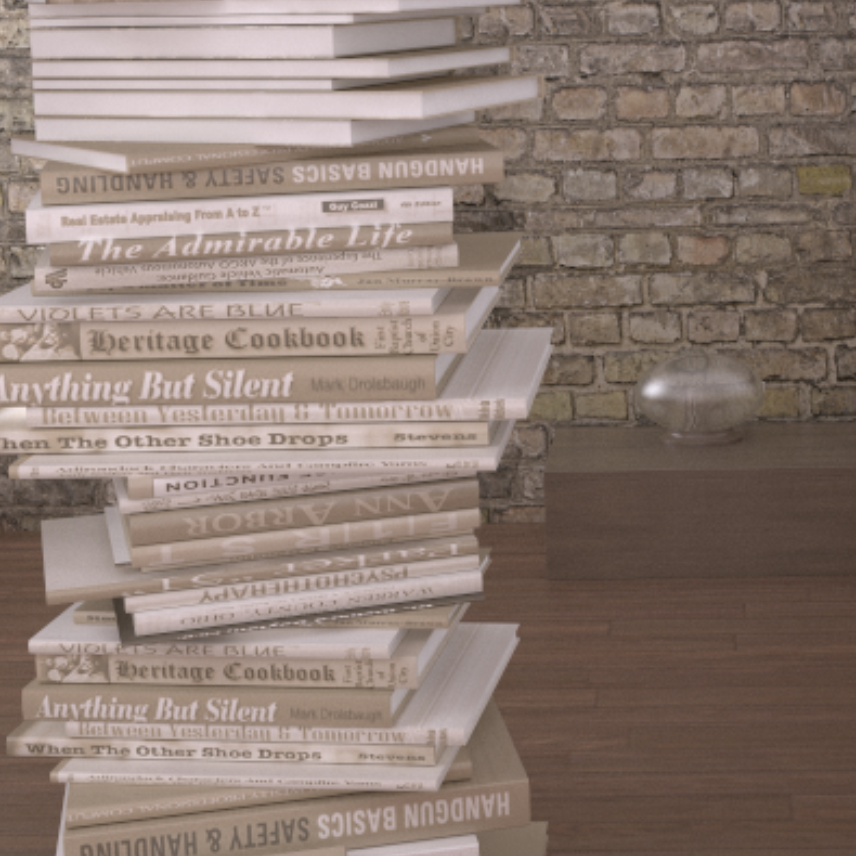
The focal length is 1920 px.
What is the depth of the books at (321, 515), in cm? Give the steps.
Opposite edges: (125, 530), (478, 492)
Physical size ≈ 43.3 cm
Size in the image = √((478 − 125)² + (530 − 492)²) = 355 px
Depth = focal length × physical size ÷ size in the image = 1920 × 43.3 ÷ 355 = 234.2 cm
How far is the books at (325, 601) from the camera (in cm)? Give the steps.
Opposite edges: (133, 625), (482, 579)
Physical size ≈ 43.1 cm
Size in the image = √((482 − 133)² + (625 − 579)²) = 352 px
Depth = focal length × physical size ÷ size in the image = 1920 × 43.1 ÷ 352 = 235.1 cm
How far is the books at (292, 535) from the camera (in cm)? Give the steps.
Opposite edges: (107, 533), (473, 530)
Physical size ≈ 44.7 cm
Size in the image = √((473 − 107)² + (533 − 530)²) = 366 px
Depth = focal length × physical size ÷ size in the image = 1920 × 44.7 ÷ 366 = 234.5 cm
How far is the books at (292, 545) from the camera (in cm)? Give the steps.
Opposite edges: (111, 554), (474, 533)
Physical size ≈ 44.7 cm
Size in the image = √((474 − 111)² + (554 − 533)²) = 364 px
Depth = focal length × physical size ÷ size in the image = 1920 × 44.7 ÷ 364 = 235.8 cm
